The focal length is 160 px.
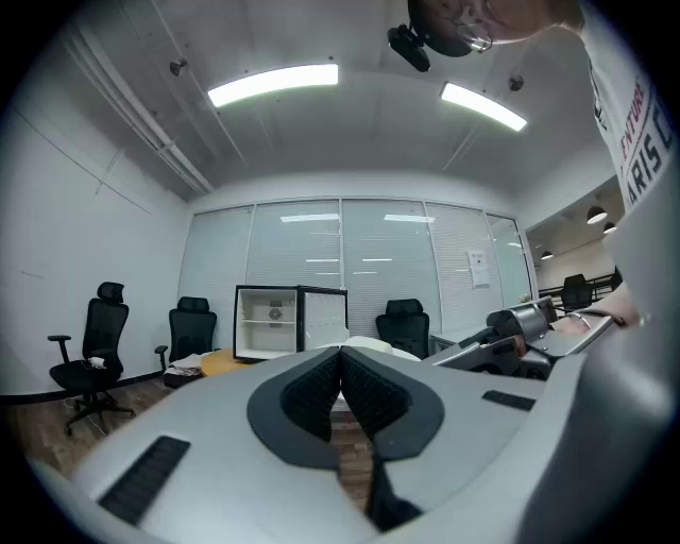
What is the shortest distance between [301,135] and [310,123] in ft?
0.798

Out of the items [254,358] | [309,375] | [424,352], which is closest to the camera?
[309,375]

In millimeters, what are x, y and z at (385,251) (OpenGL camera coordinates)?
(479, 202, -1666)

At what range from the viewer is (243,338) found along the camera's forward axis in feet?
2.842

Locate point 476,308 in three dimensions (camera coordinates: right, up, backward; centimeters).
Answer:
(160.9, -45.6, -153.3)

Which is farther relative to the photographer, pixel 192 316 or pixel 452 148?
pixel 452 148

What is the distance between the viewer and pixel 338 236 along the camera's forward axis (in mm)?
1700

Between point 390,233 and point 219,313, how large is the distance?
82.11 inches

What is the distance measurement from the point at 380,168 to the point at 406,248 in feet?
3.896

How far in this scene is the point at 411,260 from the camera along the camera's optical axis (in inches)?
64.82

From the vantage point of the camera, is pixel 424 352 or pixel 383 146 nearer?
pixel 424 352

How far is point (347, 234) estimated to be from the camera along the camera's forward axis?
1.705 m

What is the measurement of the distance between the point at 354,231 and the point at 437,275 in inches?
41.06

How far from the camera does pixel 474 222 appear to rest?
1.802 m

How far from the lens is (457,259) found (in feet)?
5.462

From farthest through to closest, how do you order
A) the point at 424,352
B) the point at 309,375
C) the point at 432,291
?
the point at 432,291, the point at 424,352, the point at 309,375

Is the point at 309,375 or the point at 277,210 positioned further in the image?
the point at 277,210

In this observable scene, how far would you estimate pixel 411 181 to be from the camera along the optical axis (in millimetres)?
1904

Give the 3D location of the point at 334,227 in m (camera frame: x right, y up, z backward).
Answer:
(-0.066, 0.465, -1.725)

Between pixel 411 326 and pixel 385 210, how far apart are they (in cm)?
129.9

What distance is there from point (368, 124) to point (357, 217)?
5.052ft

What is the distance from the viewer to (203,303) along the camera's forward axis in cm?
136.0

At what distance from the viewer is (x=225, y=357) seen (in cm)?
82.8
